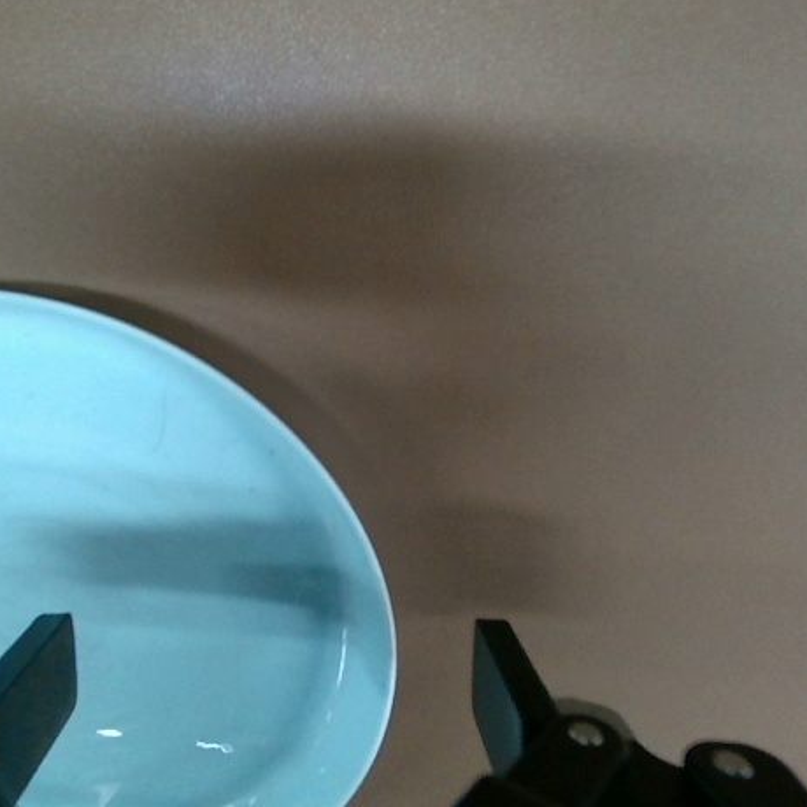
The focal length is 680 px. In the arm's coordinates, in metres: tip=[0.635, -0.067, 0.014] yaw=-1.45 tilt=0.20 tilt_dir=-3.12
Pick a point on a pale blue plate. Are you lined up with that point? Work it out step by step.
Pale blue plate: at (21, 546)
Spot straight below the gripper: (284, 600)
Gap right in the picture ≈ -0.068 m
Gap up in the picture ≈ 0.015 m
Picture right, in the arm's axes = (cos(yaw), sin(yaw)) = (cos(-1.45), sin(-1.45)) = (0.121, -0.993)
Picture up, in the arm's axes = (-sin(yaw), cos(yaw)) = (0.993, 0.121)
Move = gap right · picture right + gap up · picture up = -0.068 · (0.121, -0.993) + 0.015 · (0.993, 0.121) = (0.007, 0.069) m
New position = tip + move = (0.635, -0.067) + (0.007, 0.069) = (0.642, 0.002) m
Length of the move = √(0.007² + 0.069²) = 0.069 m
Lined up (within 0.02 m)? 0.069 ≥ 0.02, so no
